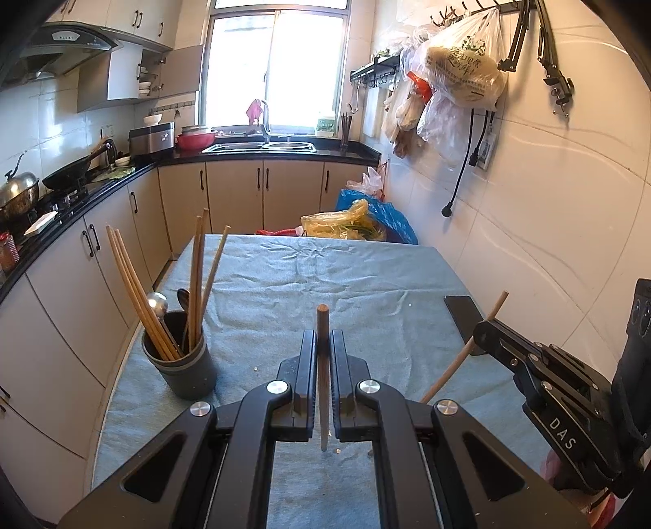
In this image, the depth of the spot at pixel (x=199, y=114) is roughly 1.58 metres.
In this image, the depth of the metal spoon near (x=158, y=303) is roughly 0.27 metres.
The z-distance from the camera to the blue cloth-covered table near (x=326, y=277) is 0.54 metres.
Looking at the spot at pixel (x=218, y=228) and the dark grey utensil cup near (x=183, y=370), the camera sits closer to the dark grey utensil cup near (x=183, y=370).
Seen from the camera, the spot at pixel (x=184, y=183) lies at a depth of 1.36 metres.
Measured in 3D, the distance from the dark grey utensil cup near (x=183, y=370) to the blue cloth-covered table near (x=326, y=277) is 0.36 metres.
